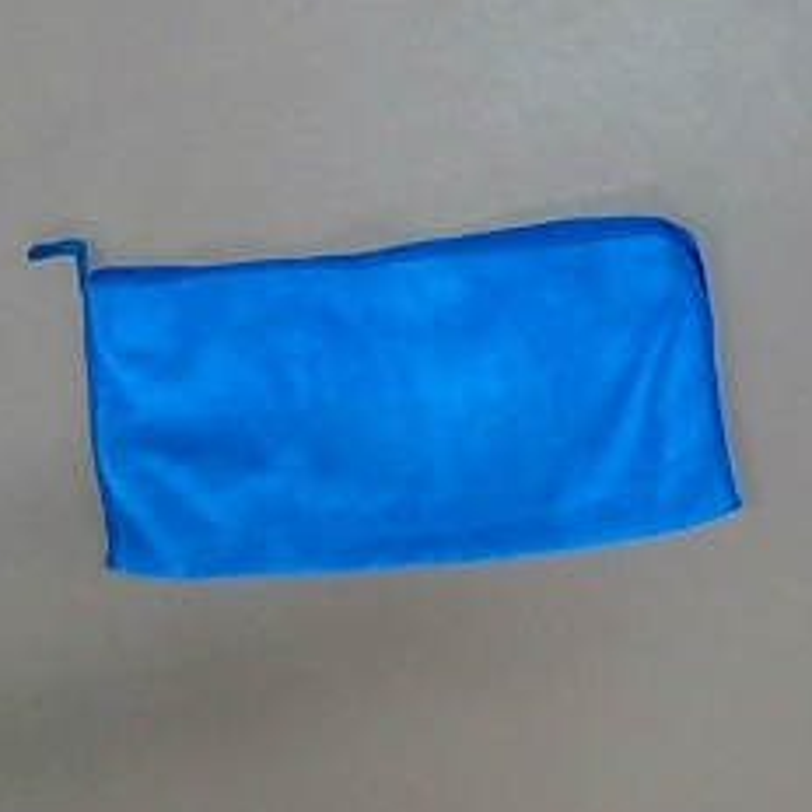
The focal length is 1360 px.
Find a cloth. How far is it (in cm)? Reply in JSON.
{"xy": [463, 397], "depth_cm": 63.3}
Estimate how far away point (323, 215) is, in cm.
62.4
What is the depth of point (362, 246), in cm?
62.6
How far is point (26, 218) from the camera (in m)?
0.623
